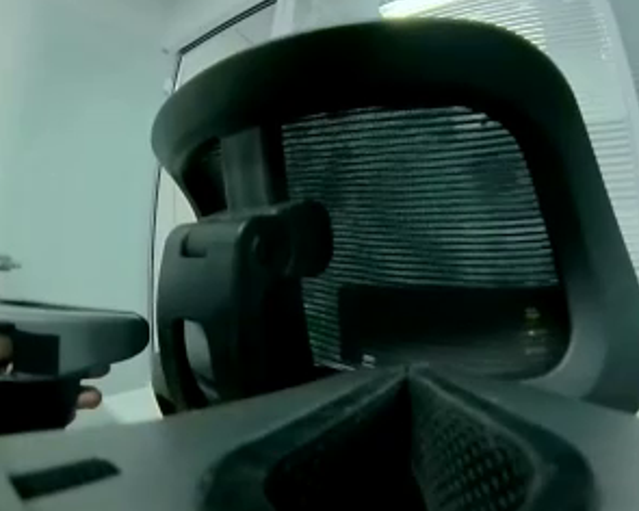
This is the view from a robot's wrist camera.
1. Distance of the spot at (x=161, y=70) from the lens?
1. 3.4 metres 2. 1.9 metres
2
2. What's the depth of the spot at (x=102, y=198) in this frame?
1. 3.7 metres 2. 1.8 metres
2
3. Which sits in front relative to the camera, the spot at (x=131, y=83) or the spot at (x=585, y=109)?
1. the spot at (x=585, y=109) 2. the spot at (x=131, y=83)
1
